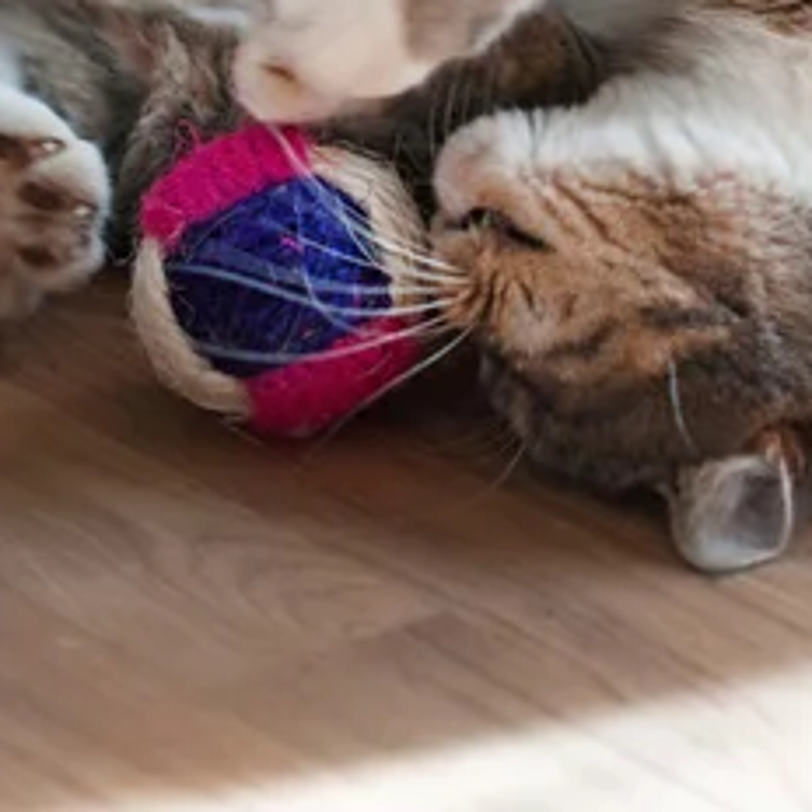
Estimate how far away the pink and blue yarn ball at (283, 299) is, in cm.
127.2
